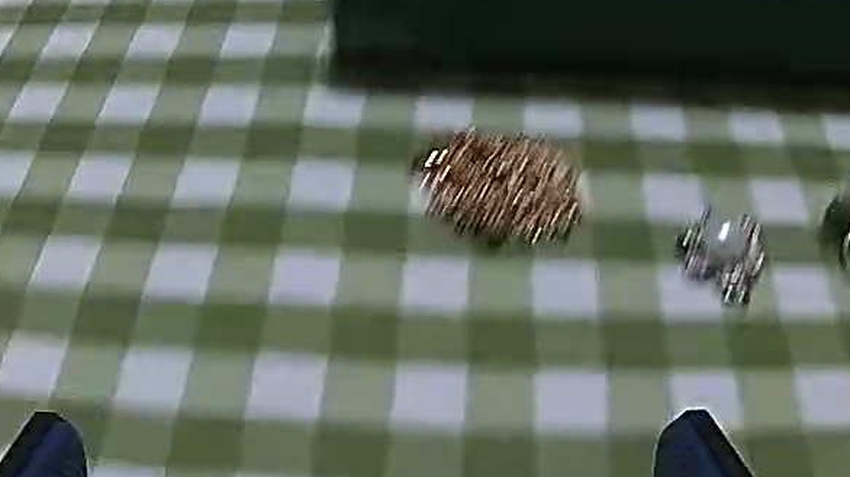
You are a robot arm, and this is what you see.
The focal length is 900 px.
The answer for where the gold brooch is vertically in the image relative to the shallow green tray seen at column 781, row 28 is down.
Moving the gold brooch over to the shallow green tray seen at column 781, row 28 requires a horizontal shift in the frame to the right.
